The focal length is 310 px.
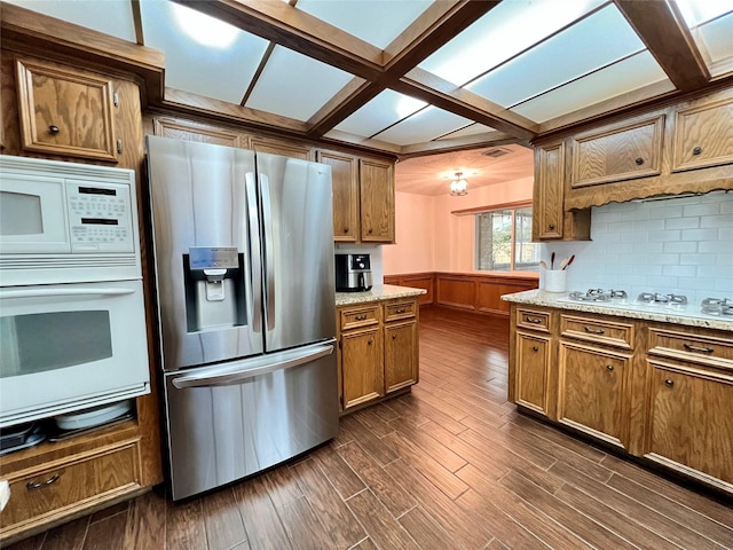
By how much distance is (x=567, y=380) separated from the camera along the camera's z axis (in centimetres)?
212

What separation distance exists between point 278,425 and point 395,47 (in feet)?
6.92

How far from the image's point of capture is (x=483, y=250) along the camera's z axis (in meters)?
6.21

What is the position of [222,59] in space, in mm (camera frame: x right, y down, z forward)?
(-746, -1121, 1600)

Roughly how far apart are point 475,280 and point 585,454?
431cm

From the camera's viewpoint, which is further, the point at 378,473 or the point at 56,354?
the point at 378,473

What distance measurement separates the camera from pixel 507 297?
236 centimetres

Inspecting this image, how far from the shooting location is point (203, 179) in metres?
1.53

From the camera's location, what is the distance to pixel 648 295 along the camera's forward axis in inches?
84.5

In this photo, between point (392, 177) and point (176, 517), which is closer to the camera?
point (176, 517)

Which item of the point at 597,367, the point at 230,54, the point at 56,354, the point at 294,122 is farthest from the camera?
the point at 294,122

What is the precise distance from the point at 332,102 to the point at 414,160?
2.17m

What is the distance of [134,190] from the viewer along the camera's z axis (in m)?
1.46

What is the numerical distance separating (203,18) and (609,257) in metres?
3.02

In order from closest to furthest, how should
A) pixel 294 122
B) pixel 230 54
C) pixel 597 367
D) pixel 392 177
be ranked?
pixel 230 54
pixel 597 367
pixel 294 122
pixel 392 177

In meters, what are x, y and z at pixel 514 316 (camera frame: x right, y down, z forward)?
(1.17, 0.33, 2.43)

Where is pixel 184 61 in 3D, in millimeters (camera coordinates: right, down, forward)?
(-954, -1123, 1620)

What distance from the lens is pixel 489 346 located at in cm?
409

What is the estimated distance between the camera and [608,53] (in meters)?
1.58

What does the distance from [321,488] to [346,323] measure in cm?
102

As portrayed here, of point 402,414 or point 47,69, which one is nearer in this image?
point 47,69

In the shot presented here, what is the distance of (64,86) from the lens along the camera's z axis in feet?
4.51

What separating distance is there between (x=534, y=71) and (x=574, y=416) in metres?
2.19
